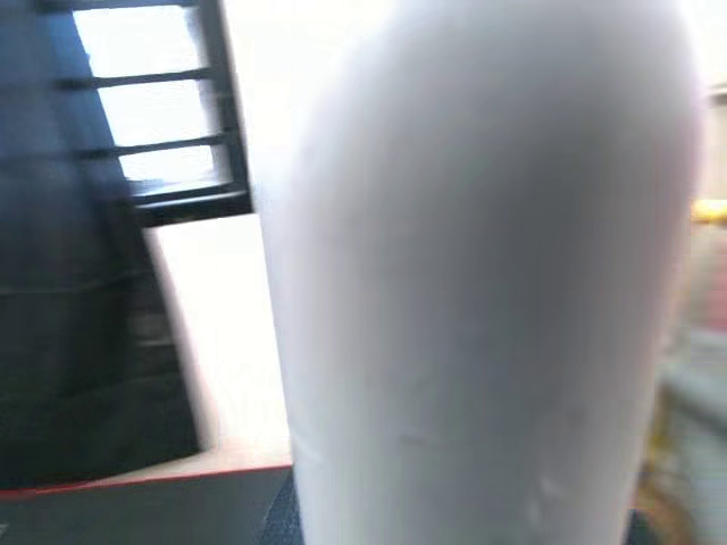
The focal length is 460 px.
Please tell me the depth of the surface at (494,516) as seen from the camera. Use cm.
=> 6.5 cm
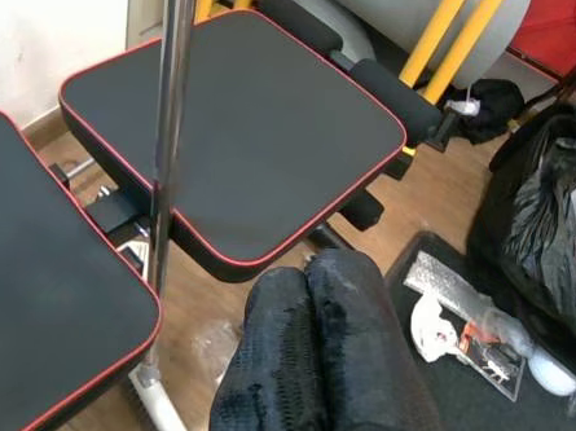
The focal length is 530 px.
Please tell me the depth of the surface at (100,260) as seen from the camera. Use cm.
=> 42.2 cm
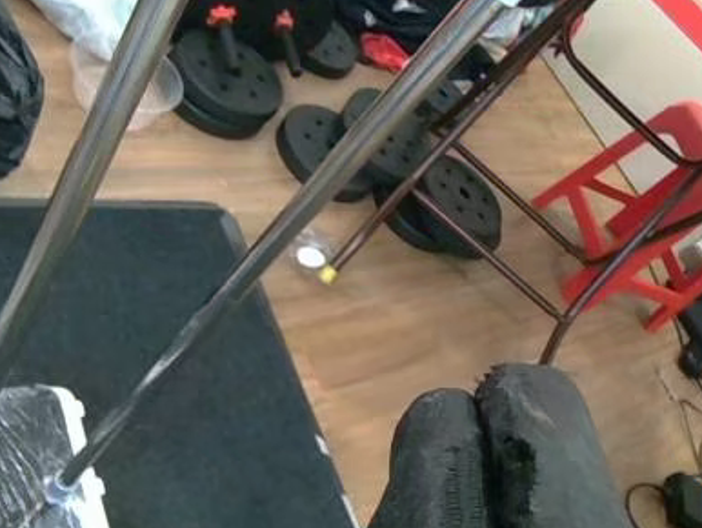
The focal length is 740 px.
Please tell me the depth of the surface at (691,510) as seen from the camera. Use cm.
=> 129.3 cm
